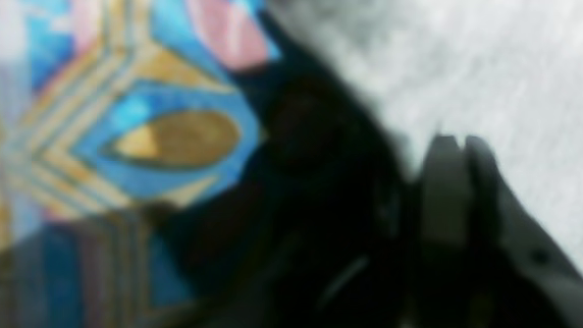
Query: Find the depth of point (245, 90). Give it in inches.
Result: around 3.7 in
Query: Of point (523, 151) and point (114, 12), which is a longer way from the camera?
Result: point (523, 151)
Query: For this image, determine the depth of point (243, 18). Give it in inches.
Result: around 3.6 in
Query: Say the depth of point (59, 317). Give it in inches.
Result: around 3.5 in
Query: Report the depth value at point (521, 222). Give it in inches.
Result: around 3.4 in
